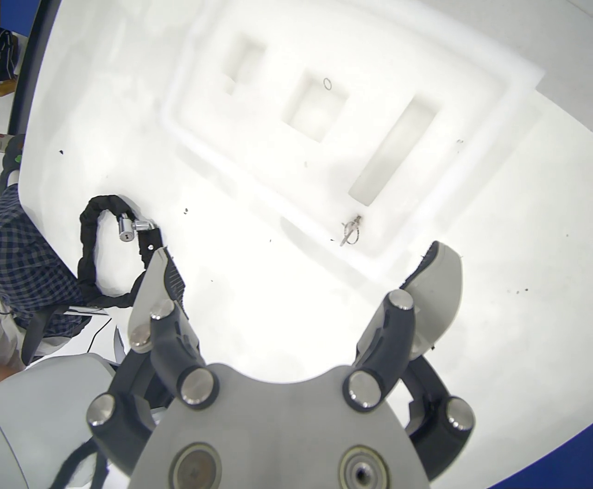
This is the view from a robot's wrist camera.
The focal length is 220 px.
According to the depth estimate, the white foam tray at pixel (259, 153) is 9.0 in from the camera.
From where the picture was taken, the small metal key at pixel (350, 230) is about 8.2 in away.
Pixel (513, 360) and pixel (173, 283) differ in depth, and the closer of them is pixel (173, 283).
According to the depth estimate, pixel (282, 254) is 10.8 in from the camera.
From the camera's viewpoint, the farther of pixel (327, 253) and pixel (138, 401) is pixel (327, 253).
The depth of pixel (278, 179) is 8.9 in.
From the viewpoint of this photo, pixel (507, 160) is 7.2 in away.
